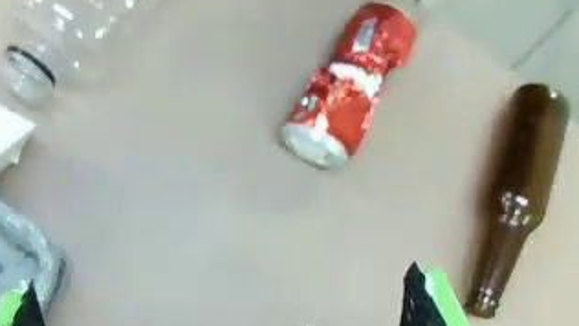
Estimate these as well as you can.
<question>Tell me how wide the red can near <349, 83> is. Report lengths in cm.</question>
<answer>Just about 4.8 cm.</answer>
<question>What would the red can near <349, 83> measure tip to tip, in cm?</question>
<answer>It comes to about 13.4 cm.</answer>
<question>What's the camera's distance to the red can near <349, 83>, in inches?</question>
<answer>Depth: 18.1 in.</answer>
